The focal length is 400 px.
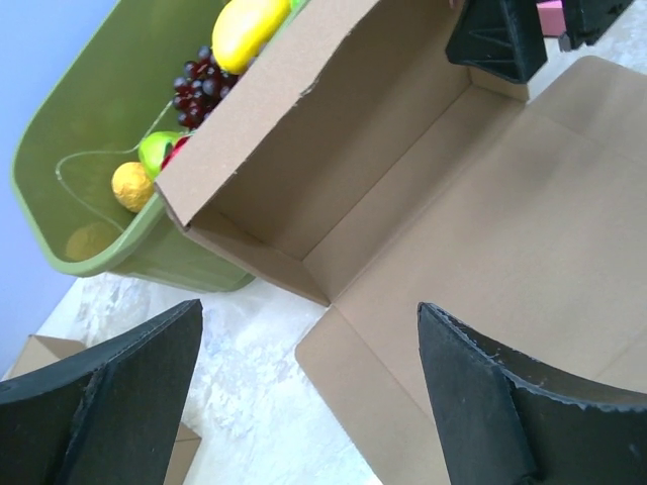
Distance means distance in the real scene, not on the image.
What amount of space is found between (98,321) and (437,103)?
0.496 meters

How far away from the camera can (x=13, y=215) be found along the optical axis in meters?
0.485

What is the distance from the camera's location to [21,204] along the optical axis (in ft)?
1.178

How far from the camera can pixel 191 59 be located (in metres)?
0.495

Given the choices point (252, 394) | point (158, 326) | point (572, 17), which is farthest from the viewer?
point (252, 394)

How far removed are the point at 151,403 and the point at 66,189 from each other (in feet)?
1.395

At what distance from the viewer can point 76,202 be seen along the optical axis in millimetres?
432

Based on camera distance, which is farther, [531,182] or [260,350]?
[260,350]

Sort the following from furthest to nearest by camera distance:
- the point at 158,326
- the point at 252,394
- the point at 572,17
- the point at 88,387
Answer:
1. the point at 252,394
2. the point at 572,17
3. the point at 158,326
4. the point at 88,387

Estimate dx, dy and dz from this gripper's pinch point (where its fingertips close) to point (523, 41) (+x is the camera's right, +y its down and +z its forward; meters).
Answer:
(0.115, -0.137, 0.067)

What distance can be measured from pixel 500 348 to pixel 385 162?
306mm

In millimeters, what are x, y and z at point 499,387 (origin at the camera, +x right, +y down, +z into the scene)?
(34, 29, 79)

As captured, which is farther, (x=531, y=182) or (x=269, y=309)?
(x=269, y=309)

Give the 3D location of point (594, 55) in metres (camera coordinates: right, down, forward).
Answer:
(0.230, -0.166, 0.338)

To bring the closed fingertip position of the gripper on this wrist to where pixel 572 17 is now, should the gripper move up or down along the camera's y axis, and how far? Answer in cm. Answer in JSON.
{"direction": "up", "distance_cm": 14.2}

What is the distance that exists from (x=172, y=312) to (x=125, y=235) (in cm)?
17.4

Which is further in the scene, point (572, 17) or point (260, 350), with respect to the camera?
point (260, 350)

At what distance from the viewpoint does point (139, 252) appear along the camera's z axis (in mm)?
293

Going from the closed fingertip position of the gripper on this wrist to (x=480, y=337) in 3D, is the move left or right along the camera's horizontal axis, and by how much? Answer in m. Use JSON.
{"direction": "right", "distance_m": 0.049}

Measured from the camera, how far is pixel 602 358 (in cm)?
26.7

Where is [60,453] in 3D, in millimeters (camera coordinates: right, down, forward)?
(-48, 37, 69)

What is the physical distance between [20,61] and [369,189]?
1.294ft

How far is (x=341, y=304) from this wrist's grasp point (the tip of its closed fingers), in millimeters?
223

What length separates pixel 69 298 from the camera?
567 millimetres

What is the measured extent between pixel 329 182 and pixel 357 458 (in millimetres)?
235

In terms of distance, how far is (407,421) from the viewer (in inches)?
12.16

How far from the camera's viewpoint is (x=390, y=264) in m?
0.360
